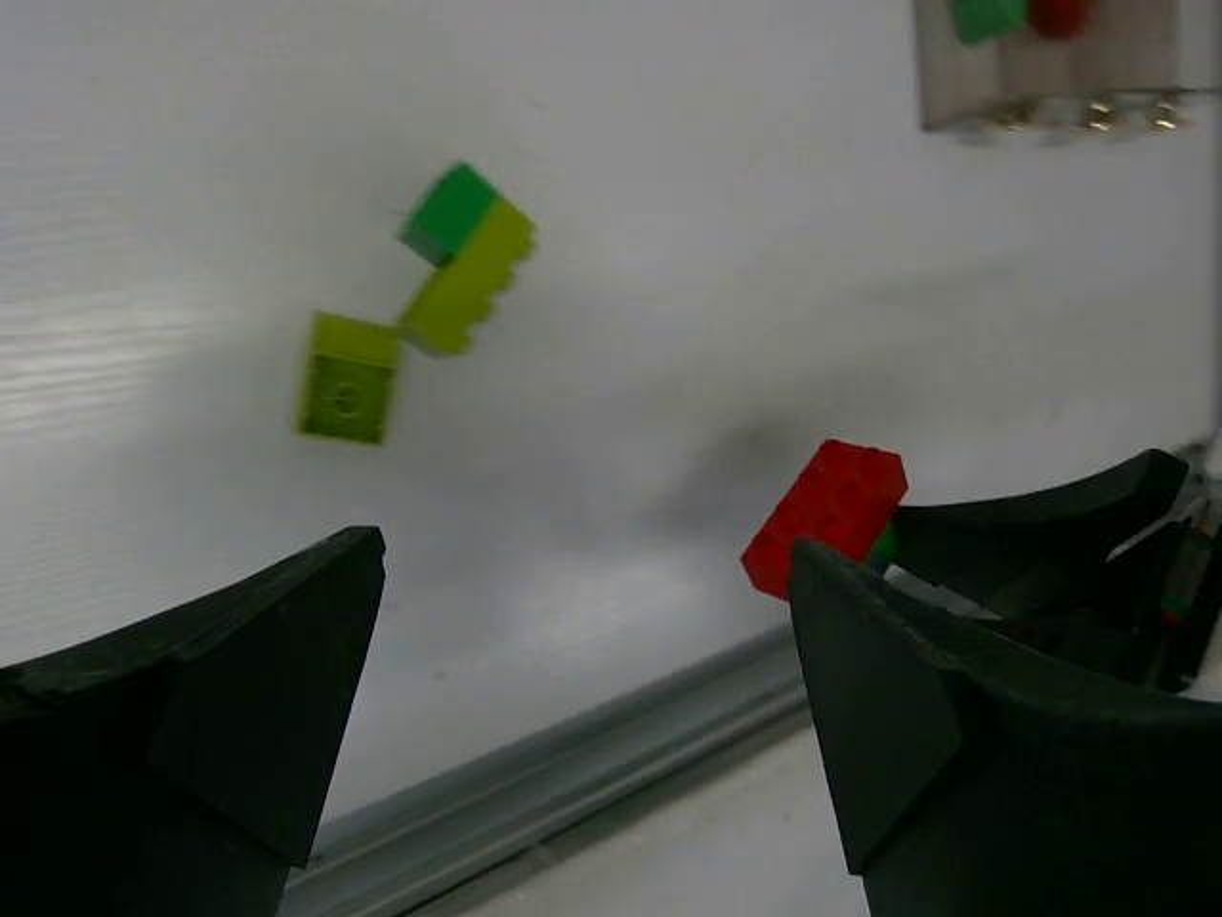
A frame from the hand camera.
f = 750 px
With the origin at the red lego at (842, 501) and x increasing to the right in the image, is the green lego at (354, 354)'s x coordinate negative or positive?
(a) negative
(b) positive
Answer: (a) negative
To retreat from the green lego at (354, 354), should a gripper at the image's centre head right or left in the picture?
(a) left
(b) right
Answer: (b) right
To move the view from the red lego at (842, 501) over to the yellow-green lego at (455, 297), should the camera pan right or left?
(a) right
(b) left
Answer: (b) left
